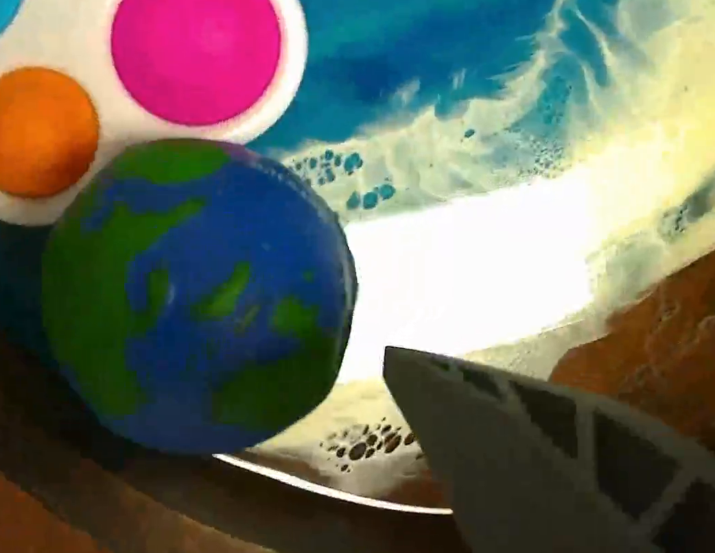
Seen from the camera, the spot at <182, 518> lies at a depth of 14.1 cm.
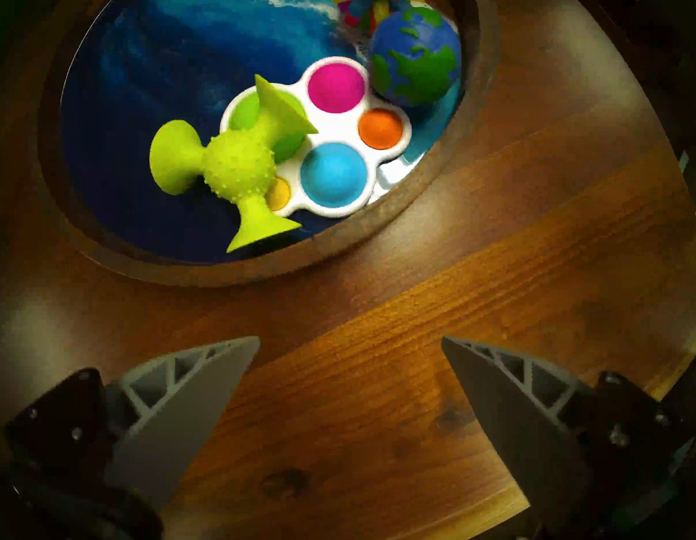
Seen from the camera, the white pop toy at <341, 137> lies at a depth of 19.9 cm.
